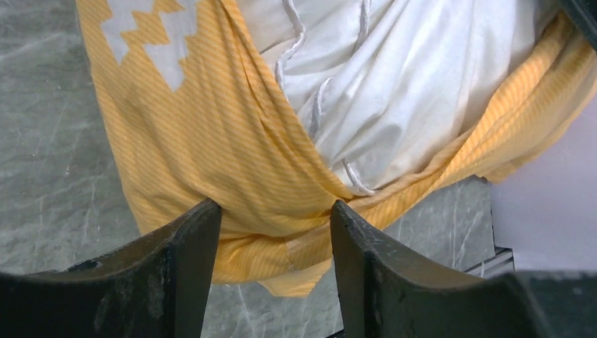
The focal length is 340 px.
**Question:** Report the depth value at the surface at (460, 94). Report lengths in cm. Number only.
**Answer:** 13.7

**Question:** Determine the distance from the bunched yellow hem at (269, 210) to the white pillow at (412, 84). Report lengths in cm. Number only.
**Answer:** 7.3

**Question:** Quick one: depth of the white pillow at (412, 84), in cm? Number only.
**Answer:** 12.6

